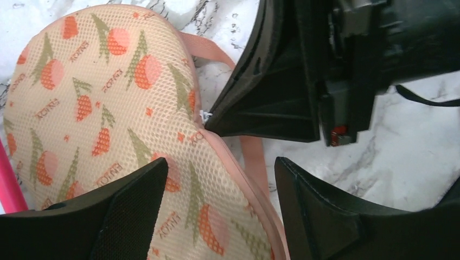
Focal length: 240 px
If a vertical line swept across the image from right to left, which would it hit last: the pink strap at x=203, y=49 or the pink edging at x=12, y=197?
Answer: the pink edging
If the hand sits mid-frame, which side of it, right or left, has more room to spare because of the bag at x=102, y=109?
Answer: right
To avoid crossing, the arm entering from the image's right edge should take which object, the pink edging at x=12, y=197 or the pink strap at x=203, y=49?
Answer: the pink strap
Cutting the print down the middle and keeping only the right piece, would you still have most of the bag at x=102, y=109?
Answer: no
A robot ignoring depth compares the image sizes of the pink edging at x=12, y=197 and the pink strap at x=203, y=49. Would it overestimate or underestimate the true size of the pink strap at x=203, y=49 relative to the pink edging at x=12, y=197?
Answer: underestimate
